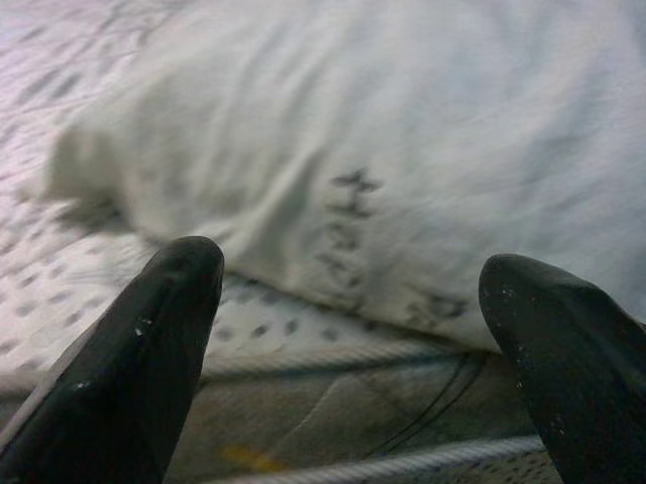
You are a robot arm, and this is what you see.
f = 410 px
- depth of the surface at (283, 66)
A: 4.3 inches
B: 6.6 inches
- B
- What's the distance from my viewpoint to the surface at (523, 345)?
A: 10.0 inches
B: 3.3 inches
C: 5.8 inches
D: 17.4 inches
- B
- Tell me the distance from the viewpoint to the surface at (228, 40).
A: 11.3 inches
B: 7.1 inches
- B
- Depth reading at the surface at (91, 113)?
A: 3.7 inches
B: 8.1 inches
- B
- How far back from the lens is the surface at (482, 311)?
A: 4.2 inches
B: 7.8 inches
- A
